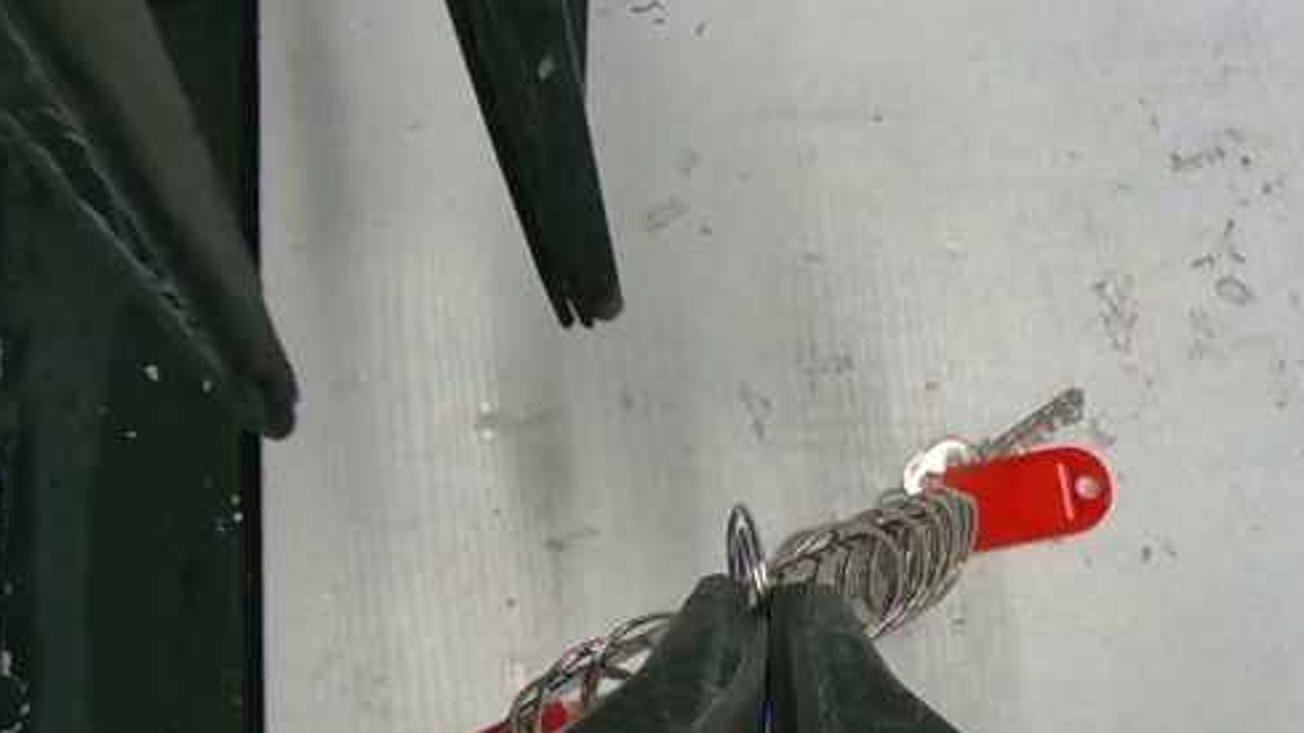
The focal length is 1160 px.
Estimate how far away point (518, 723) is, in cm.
27.1
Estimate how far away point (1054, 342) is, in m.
0.306
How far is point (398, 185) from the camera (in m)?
0.311
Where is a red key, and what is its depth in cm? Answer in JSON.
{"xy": [1028, 497], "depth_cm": 29.6}
